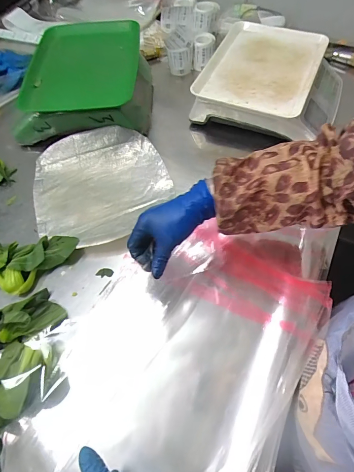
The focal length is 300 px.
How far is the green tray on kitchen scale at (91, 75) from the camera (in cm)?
65.2
